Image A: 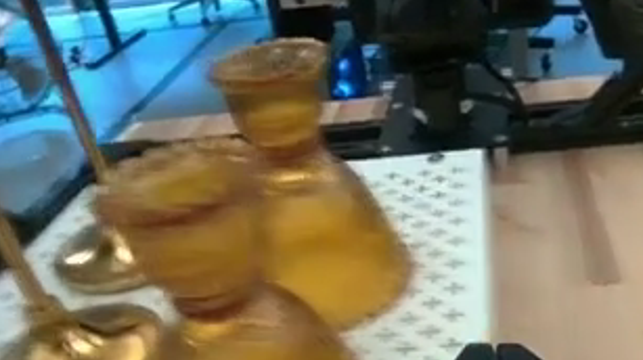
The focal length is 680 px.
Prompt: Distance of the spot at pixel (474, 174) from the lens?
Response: Approximately 34.4 cm.

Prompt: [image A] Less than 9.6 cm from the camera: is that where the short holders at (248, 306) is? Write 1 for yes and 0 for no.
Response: 0

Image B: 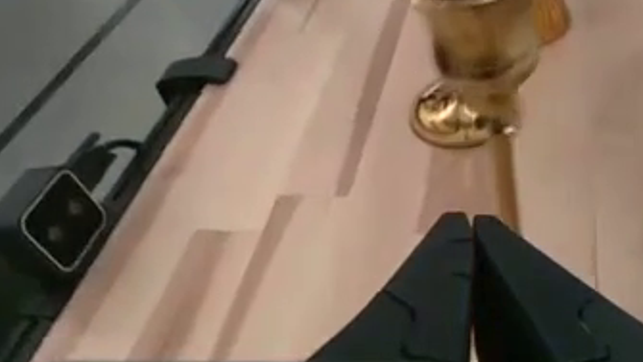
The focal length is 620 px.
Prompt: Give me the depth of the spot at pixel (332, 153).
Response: Approximately 38.5 cm.

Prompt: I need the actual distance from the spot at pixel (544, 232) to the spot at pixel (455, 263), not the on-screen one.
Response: Approximately 23.5 cm.

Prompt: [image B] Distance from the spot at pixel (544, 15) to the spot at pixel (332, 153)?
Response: Approximately 17.0 cm.

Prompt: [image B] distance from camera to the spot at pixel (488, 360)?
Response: Approximately 8.4 cm.

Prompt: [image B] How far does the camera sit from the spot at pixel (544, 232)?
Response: Approximately 29.7 cm.

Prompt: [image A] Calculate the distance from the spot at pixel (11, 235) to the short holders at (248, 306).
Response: Approximately 10.1 cm.

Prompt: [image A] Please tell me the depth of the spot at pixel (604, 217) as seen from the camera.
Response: Approximately 55.0 cm.

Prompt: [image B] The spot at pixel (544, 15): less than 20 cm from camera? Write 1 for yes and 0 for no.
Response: 0

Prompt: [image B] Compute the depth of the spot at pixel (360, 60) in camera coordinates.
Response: Approximately 44.8 cm.

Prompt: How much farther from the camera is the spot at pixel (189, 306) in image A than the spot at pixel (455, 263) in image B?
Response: 8.9 cm.

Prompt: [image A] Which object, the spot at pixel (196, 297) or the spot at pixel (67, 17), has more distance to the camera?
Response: The spot at pixel (67, 17).

